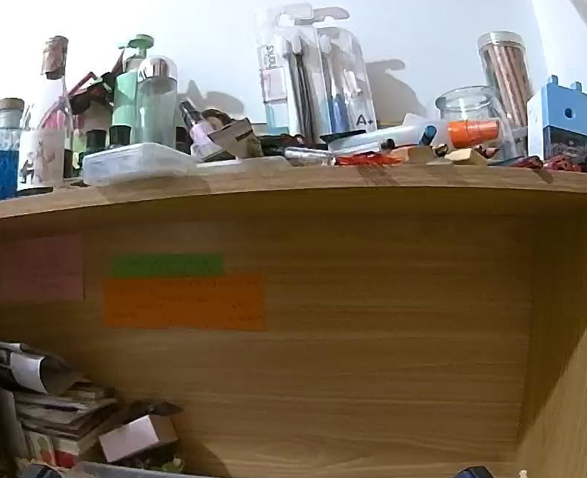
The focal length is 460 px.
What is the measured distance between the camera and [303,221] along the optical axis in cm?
51.6

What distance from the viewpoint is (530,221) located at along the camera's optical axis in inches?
18.92

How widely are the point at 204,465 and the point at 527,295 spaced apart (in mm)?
448

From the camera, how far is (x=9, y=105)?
0.385 meters

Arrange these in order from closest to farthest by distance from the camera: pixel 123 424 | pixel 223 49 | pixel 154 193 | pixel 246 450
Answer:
pixel 154 193 < pixel 123 424 < pixel 246 450 < pixel 223 49

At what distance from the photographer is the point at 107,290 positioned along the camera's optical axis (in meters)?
0.539

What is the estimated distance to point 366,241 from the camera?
0.508 m

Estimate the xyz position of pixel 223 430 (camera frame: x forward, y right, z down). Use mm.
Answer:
(517, -85, 232)

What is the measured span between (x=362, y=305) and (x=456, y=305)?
109 millimetres

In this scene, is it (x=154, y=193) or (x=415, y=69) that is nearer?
(x=154, y=193)

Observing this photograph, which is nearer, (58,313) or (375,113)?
(375,113)

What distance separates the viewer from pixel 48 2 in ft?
1.926

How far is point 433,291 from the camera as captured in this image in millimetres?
498

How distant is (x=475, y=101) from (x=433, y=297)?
223 mm

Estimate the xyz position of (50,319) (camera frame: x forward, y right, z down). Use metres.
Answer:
(0.546, -0.326, 0.096)

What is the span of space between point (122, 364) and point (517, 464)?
20.10 inches

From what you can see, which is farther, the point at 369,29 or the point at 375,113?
the point at 369,29

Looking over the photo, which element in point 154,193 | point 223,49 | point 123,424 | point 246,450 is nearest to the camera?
point 154,193

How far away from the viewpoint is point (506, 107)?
431 mm

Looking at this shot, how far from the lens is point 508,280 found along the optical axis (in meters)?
0.486

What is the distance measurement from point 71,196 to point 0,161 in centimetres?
12.8

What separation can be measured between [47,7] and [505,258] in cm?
74.2

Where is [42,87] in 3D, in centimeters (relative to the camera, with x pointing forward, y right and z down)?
(38.3, -23.5, -16.2)
